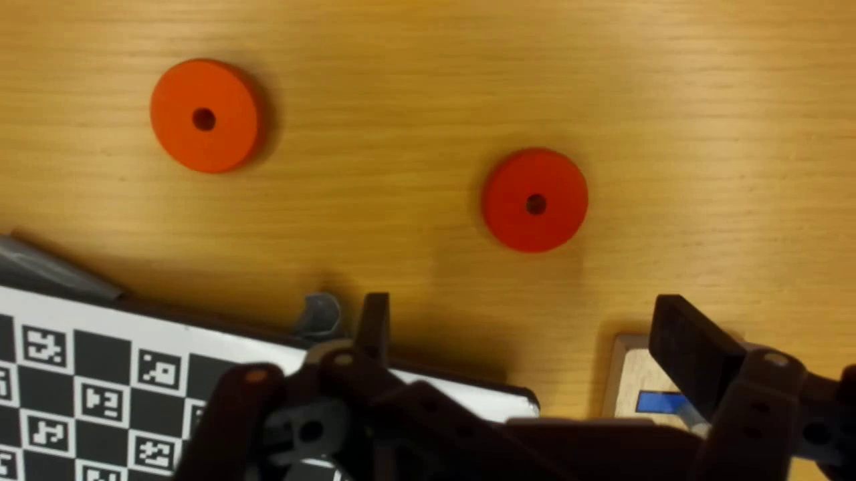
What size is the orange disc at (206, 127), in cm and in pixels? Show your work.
Actual size ≈ 3.6 cm
Edge pixels: (206, 59), (206, 172)
Size in pixels = 172 - 59 = 113 px
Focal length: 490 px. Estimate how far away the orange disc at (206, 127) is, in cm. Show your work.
Depth = focal length × actual size / size in pixels = 490 × 3.6 / 113 = 15.6 cm
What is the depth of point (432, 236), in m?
0.184
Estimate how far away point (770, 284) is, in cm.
19.2
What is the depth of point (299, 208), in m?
0.181
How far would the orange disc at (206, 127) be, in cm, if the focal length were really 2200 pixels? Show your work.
Depth = focal length × actual size / size in pixels = 2200 × 3.6 / 113 = 70.1 cm
